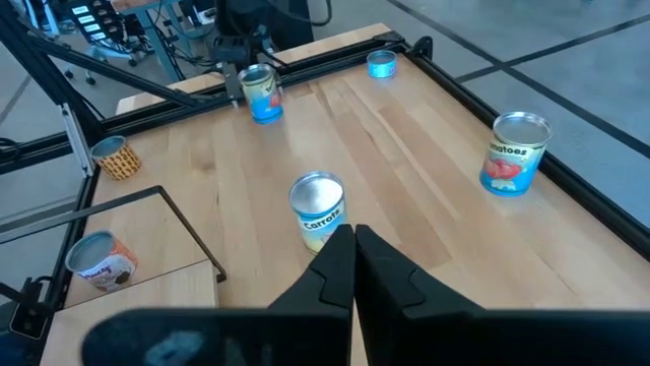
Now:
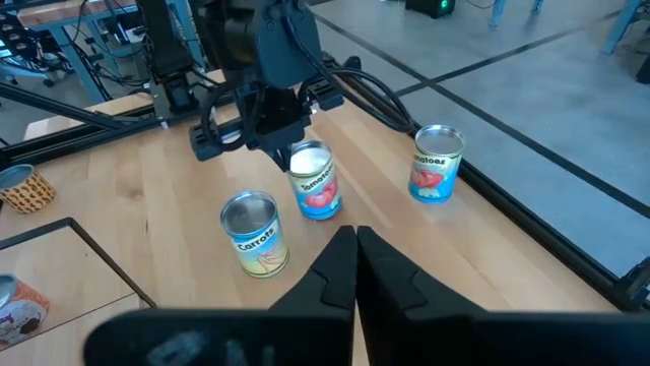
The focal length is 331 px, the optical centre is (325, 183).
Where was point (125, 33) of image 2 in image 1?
[198, 15]
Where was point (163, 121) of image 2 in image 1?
[233, 100]
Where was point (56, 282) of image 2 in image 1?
[142, 242]
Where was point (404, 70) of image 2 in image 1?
[475, 52]
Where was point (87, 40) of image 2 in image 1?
[165, 22]
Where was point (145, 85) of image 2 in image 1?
[218, 65]
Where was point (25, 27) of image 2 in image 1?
[117, 12]
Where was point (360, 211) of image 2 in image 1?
[425, 200]
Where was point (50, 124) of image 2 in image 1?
[136, 100]
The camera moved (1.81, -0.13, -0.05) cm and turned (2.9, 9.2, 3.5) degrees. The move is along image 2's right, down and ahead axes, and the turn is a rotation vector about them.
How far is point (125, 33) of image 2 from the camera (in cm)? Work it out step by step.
Match in image 1: (198, 15)
Lens distortion: small
Corrected for the turn = (198, 15) rotated by (-2.9, -9.2, -3.5) degrees = (126, 33)
Shift in x = 126 - 125 = 1 px, too small to triangulate
Estimated depth ~ 281.9 cm
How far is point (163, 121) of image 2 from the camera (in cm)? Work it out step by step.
Match in image 1: (233, 100)
Lens distortion: small
Corrected for the turn = (233, 100) rotated by (-2.9, -9.2, -3.5) degrees = (169, 121)
Shift in x = 169 - 163 = 6 px, too small to triangulate
Estimated depth ~ 70.7 cm
